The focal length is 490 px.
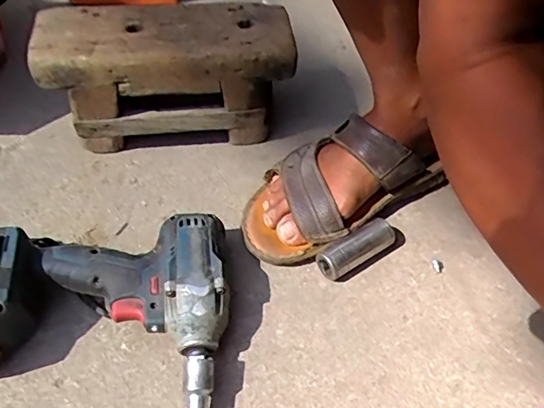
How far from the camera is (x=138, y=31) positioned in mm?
465

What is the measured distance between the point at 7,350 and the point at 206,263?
17.4 cm

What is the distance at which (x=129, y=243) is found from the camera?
0.481m

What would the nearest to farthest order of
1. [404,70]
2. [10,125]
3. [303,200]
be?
[404,70], [303,200], [10,125]

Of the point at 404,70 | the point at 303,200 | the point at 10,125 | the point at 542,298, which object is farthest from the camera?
the point at 10,125

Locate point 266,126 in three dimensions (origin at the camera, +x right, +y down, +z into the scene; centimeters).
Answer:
(-0.6, -8.6, 54.7)

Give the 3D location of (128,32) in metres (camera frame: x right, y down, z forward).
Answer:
(-0.134, -0.159, 0.460)

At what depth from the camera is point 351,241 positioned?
18.61 inches

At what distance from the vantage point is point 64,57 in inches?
17.34

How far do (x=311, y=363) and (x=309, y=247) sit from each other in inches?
4.29

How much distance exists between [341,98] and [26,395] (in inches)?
18.21

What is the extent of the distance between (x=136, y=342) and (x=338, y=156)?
25.8 cm

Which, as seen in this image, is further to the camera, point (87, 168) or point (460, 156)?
point (87, 168)

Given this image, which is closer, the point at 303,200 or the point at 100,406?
the point at 100,406

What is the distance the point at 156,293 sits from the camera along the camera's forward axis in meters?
0.408

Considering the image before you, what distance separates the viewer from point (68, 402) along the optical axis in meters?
0.392

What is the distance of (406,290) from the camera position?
1.539ft

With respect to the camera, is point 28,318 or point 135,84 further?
point 135,84

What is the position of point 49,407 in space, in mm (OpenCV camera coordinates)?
(-177, 161, 389)

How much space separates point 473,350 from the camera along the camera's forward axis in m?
0.436

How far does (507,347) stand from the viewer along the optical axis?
0.437 metres

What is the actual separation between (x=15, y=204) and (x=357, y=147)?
341 mm

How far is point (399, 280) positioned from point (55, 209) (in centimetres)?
34.7
